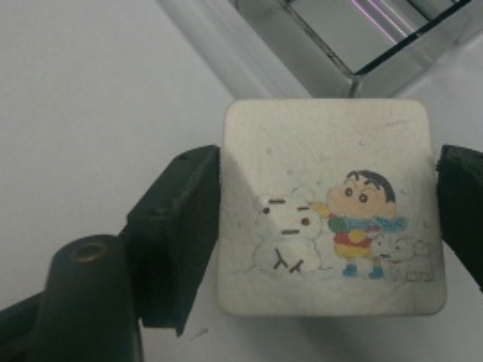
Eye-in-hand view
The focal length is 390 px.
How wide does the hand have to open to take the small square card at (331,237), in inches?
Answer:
2.0 inches
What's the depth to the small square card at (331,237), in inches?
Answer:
3.5 inches
